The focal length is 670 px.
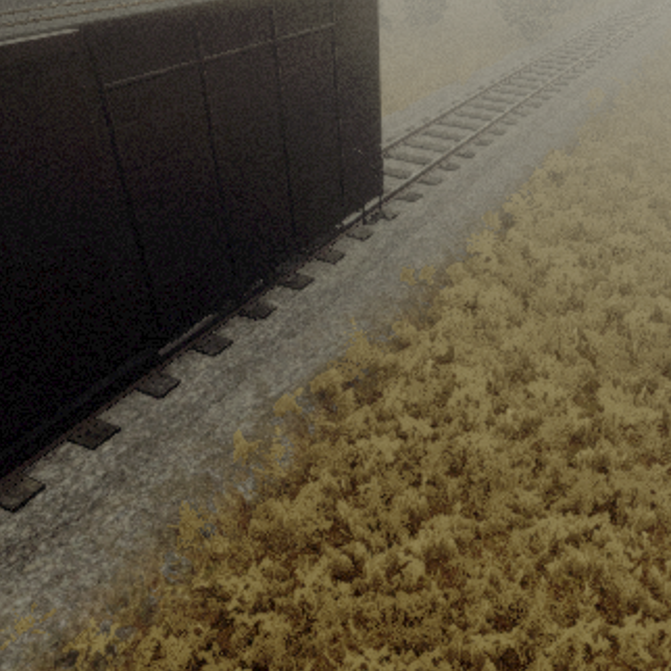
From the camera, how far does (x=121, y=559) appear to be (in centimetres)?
776

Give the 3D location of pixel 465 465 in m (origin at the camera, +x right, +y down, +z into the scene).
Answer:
(1.75, 1.68, 8.64)

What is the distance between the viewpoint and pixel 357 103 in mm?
10581

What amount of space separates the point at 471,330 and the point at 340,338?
2.11 metres

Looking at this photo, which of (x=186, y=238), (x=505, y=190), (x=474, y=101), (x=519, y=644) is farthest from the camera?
(x=474, y=101)

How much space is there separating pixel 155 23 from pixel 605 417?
738cm

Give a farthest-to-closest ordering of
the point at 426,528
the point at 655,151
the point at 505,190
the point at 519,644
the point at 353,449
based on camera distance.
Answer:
the point at 655,151
the point at 505,190
the point at 353,449
the point at 426,528
the point at 519,644

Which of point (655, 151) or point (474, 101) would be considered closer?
point (655, 151)

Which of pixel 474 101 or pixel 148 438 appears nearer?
pixel 148 438

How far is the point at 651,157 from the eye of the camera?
1681 cm

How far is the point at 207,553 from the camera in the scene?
8088 mm

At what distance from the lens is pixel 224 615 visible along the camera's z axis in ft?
25.1

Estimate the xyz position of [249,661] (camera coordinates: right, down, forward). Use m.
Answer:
(-0.74, 3.11, 6.94)

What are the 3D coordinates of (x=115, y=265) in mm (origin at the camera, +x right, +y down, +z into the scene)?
(-2234, -779, 7641)

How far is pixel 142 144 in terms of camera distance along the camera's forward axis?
7440mm

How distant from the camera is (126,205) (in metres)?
7.51

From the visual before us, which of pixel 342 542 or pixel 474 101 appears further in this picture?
pixel 474 101

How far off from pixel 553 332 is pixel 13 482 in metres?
7.45

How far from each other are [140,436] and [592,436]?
6033mm

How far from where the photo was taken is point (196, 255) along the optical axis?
8604 millimetres

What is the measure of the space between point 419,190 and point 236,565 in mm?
9487

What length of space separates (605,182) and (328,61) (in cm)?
935

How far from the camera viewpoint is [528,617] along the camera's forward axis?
6590mm
